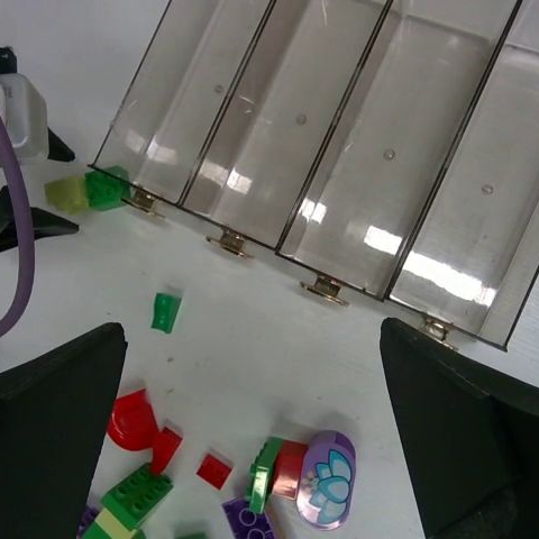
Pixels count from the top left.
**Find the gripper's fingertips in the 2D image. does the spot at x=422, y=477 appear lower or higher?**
Lower

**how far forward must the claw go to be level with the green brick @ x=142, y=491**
About 0.3 inches

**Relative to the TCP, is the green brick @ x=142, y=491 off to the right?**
No

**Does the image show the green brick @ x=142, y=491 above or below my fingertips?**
Below

